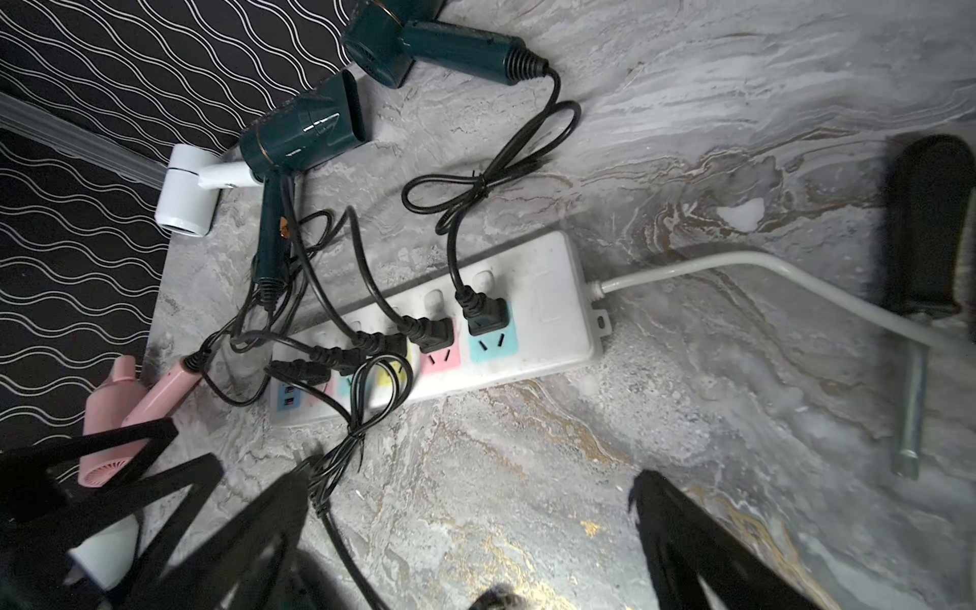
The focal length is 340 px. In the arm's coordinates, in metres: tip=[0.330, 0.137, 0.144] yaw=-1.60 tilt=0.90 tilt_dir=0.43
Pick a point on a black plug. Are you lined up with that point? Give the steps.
Black plug: pixel (486, 312)
Going straight down, the gripper lands at: (589, 455)
Gap right in the image ≈ -0.043 m
Gap up in the image ≈ 0.076 m
Image right, in the arm's axes = (cos(yaw), sin(yaw)) = (cos(-1.60), sin(-1.60)) = (-0.029, -1.000)
Image up, in the arm's axes = (-sin(yaw), cos(yaw)) = (1.000, -0.029)
Move = gap right · image right + gap up · image up = -0.043 · (-0.029, -1.000) + 0.076 · (1.000, -0.029) = (0.077, 0.041) m
New position = tip + move = (0.330, 0.137) + (0.077, 0.041) = (0.407, 0.178) m
Length of the move = √(0.077² + 0.041²) = 0.087 m
Lined up (within 0.02 m)? 0.087 ≥ 0.02, so no
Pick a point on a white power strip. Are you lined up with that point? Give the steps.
White power strip: pixel (547, 341)
Going straight down, the gripper lands at: (589, 455)
Gap right in the image ≈ -0.013 m
Gap up in the image ≈ 0.060 m
Image right, in the arm's axes = (cos(yaw), sin(yaw)) = (cos(-1.60), sin(-1.60)) = (-0.029, -1.000)
Image up, in the arm's axes = (-sin(yaw), cos(yaw)) = (1.000, -0.029)
Move = gap right · image right + gap up · image up = -0.013 · (-0.029, -1.000) + 0.060 · (1.000, -0.029) = (0.060, 0.011) m
New position = tip + move = (0.330, 0.137) + (0.060, 0.011) = (0.390, 0.148) m
Length of the move = √(0.060² + 0.011²) = 0.061 m
Lined up (within 0.02 m)? 0.061 ≥ 0.02, so no
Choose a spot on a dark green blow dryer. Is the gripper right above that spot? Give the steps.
Dark green blow dryer: pixel (394, 32)
Going straight down, the gripper lands at: (589, 455)
Gap right in the image ≈ -0.138 m
Gap up in the image ≈ 0.348 m
Image right, in the arm's axes = (cos(yaw), sin(yaw)) = (cos(-1.60), sin(-1.60)) = (-0.029, -1.000)
Image up, in the arm's axes = (-sin(yaw), cos(yaw)) = (1.000, -0.029)
Move = gap right · image right + gap up · image up = -0.138 · (-0.029, -1.000) + 0.348 · (1.000, -0.029) = (0.352, 0.128) m
New position = tip + move = (0.330, 0.137) + (0.352, 0.128) = (0.682, 0.265) m
Length of the move = √(0.352² + 0.128²) = 0.375 m
Lined up (within 0.02 m)? 0.375 ≥ 0.02, so no
